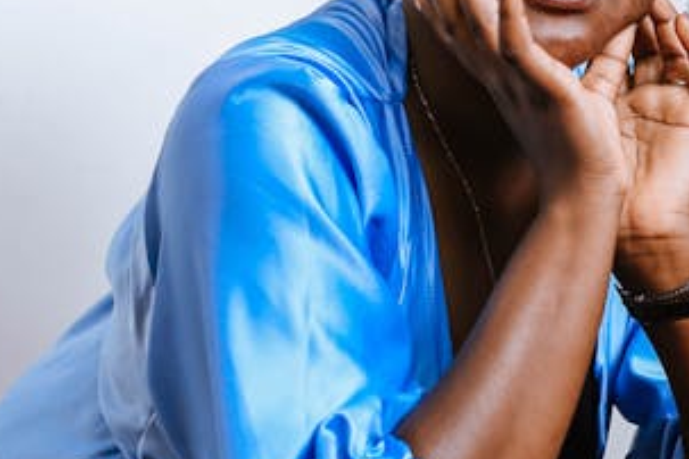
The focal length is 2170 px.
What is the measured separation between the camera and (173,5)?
2.03 metres

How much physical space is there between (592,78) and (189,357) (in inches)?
12.8

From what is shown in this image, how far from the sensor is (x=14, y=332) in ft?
6.54

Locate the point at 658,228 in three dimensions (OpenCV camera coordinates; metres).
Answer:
(0.21, 0.00, 1.44)

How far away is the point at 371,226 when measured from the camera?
1.40 m

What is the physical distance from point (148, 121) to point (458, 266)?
60cm

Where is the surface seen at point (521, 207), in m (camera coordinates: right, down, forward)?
(0.12, -0.01, 1.52)

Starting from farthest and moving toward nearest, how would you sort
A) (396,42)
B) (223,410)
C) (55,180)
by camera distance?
(55,180) → (396,42) → (223,410)

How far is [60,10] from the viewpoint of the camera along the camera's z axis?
196 cm

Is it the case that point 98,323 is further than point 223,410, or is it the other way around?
point 98,323

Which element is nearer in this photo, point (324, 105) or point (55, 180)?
point (324, 105)

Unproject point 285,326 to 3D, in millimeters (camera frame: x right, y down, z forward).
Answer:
(-34, 55, 1261)

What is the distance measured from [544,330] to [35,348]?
809 millimetres

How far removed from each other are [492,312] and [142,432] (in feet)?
0.84

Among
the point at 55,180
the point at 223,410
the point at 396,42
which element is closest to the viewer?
the point at 223,410

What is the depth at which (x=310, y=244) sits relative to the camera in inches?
50.6

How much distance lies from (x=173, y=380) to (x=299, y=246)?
12cm

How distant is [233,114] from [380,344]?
0.16 metres

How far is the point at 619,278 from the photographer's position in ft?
4.79

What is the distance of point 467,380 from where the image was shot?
4.24ft

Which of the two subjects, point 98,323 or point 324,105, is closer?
point 324,105

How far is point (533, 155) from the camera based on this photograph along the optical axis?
137cm

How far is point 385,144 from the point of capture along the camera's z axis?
141cm
